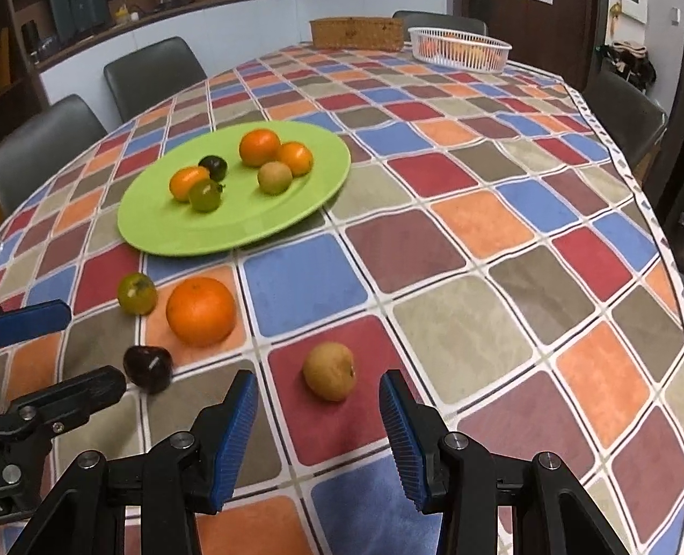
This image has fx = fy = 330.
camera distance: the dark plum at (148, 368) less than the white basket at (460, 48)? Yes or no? yes
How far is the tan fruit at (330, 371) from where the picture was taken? about 5.7 in
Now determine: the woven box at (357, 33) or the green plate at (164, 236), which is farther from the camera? the woven box
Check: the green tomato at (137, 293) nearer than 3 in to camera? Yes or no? no
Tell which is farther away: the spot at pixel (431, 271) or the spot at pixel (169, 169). the spot at pixel (169, 169)
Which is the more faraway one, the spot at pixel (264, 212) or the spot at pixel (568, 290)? the spot at pixel (264, 212)
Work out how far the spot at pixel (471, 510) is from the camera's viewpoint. about 2.1 in
